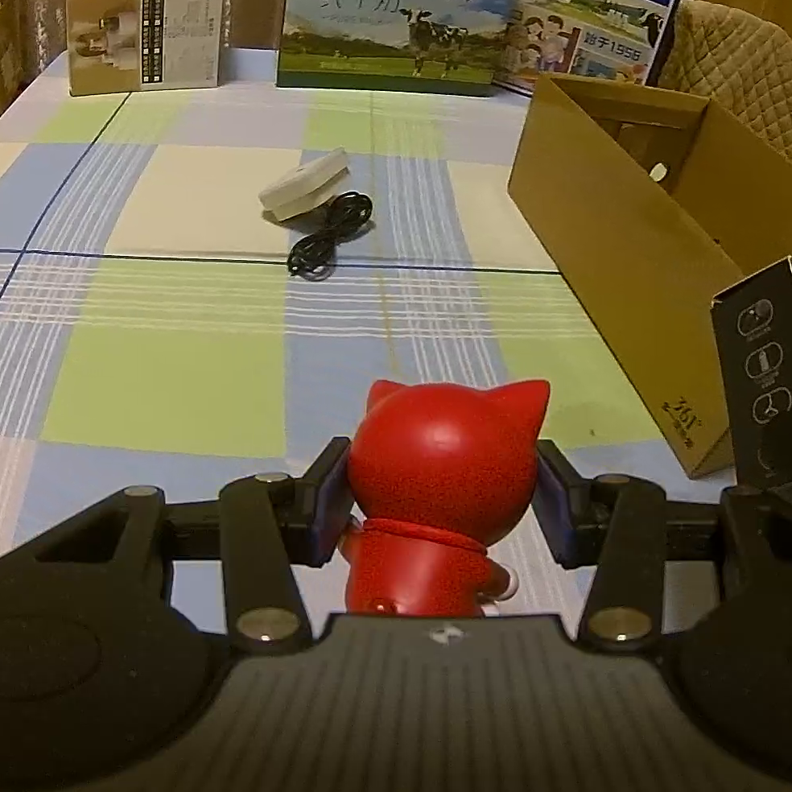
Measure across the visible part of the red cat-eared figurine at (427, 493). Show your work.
Actual size ≈ 4.0 cm
Edge pixels: (352, 487), (529, 503)
Apparent size = sqrt((529 - 352)^2 + (503 - 487)^2) = 178 px
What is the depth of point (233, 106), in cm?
60.3
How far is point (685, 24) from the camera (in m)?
0.758
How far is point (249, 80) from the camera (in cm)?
66.2
